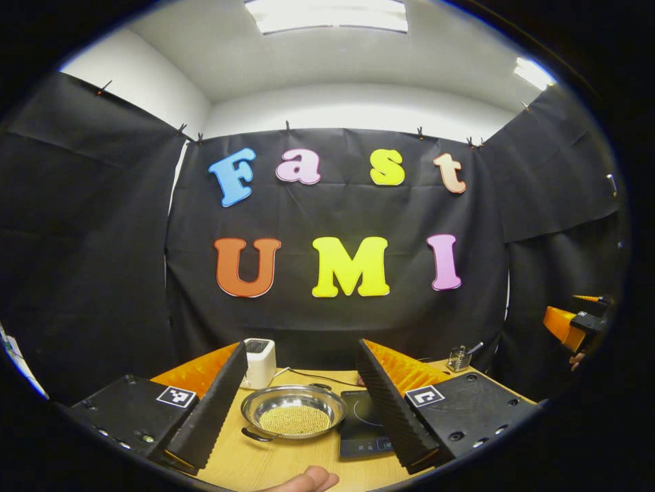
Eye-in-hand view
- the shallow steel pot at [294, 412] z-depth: 43.0 centimetres.
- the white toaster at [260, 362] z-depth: 53.5 centimetres.
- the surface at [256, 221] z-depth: 96.1 centimetres.
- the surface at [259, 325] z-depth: 85.5 centimetres.
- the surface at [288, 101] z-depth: 138.3 centimetres.
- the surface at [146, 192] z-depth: 75.8 centimetres.
